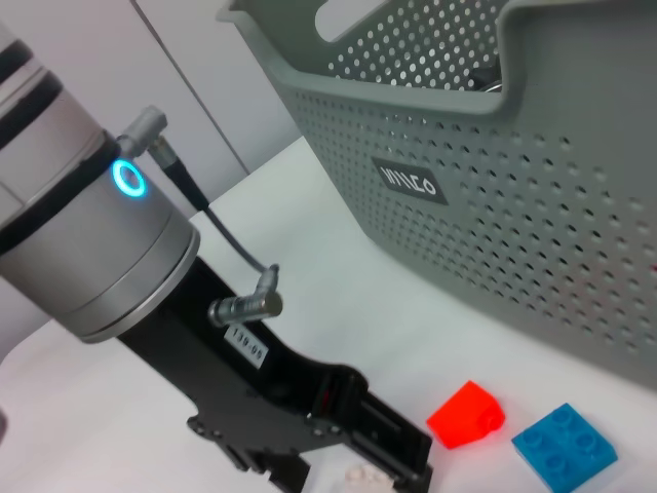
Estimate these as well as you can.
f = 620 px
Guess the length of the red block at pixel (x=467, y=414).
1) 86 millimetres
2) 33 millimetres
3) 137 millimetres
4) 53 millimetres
2
